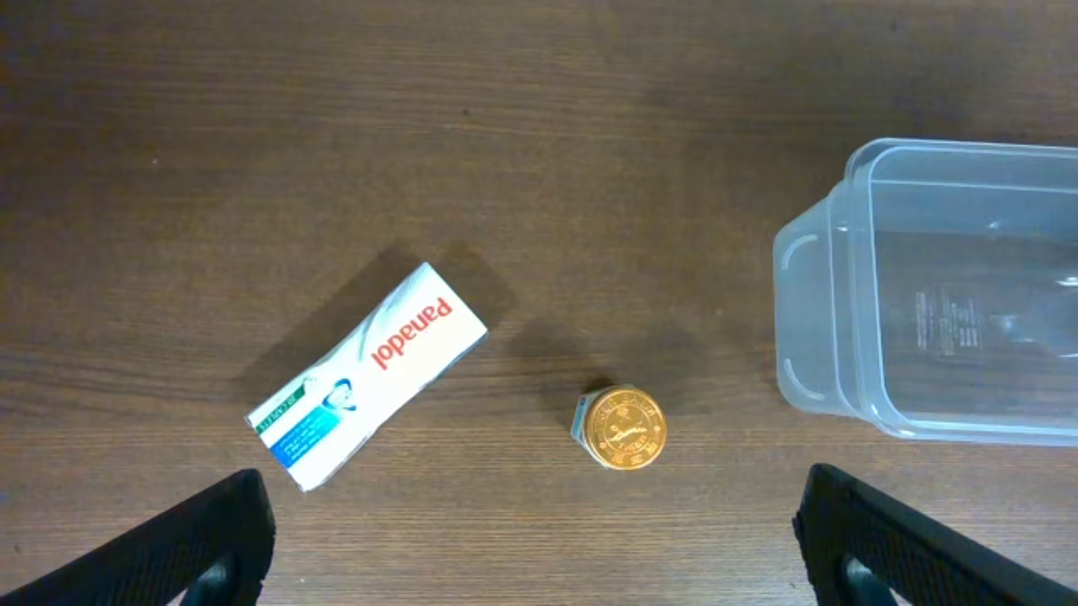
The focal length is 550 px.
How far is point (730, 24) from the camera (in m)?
0.364
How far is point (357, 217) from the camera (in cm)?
32.4
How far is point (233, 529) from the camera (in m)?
0.084
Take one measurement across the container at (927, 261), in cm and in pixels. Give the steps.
Real span ≈ 13.1 cm
Opposite edges: (925, 142), (925, 438)
Span in the image = 438 - 142 = 296 px
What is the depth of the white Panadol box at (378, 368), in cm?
26.9
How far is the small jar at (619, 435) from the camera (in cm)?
26.2
